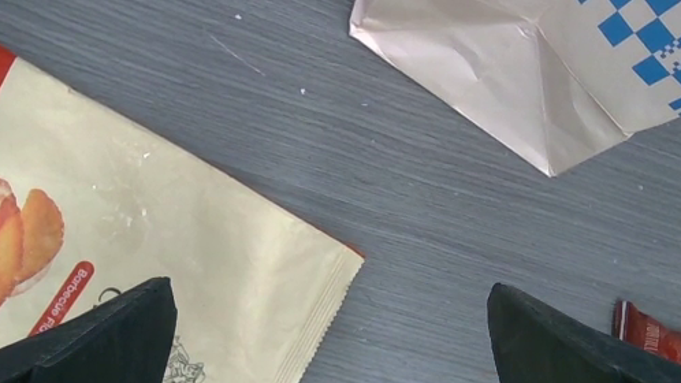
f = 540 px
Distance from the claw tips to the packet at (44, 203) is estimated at 171 mm.
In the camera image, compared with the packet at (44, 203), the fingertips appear lower.
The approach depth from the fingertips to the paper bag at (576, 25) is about 140 mm.
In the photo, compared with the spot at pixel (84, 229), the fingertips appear lower.
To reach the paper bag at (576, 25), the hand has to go right.
